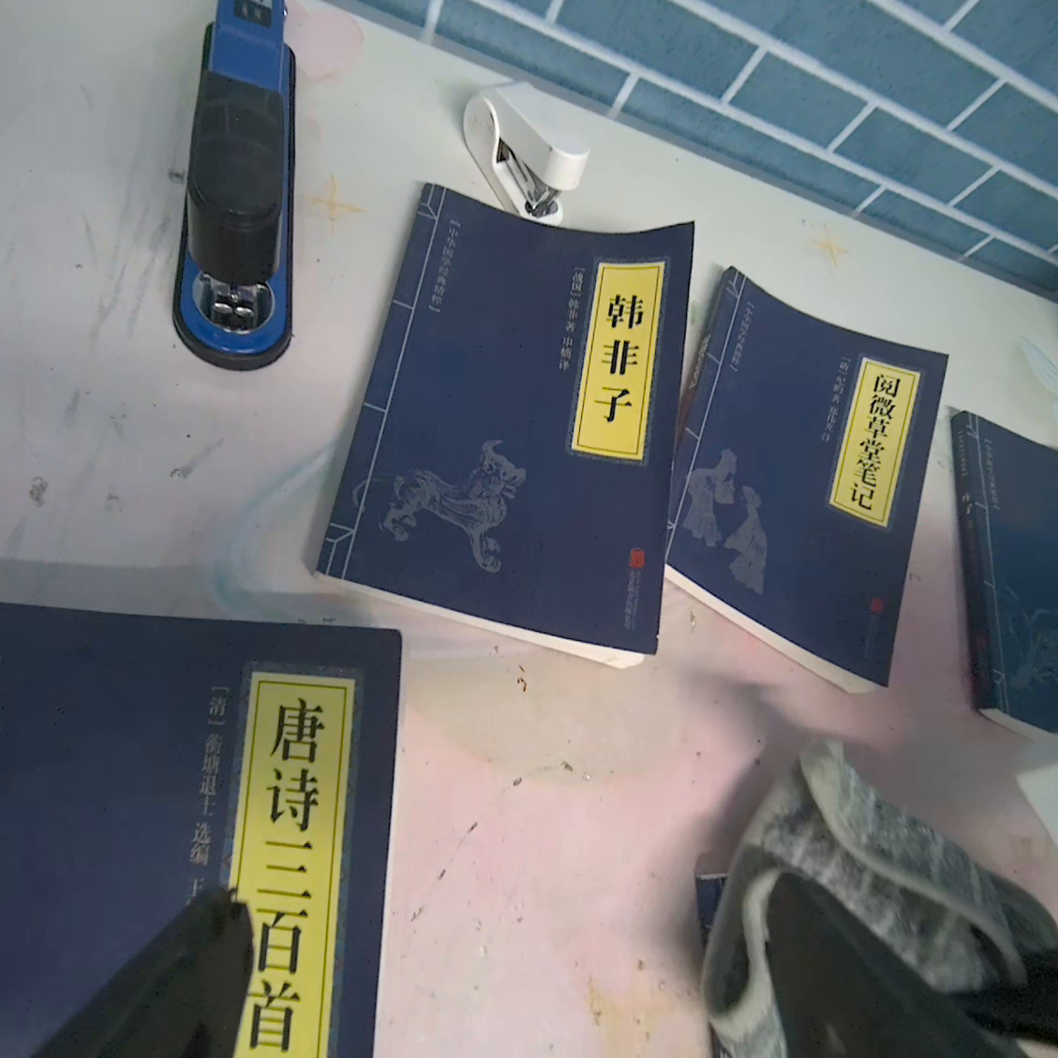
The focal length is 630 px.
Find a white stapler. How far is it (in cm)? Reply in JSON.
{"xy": [530, 154], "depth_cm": 28.6}
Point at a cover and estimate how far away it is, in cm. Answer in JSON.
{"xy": [805, 439], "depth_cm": 32.3}
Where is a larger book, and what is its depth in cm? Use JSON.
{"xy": [111, 763], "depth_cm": 16.7}
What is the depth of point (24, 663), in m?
0.17
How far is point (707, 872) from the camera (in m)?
0.25
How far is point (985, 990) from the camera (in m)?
0.22
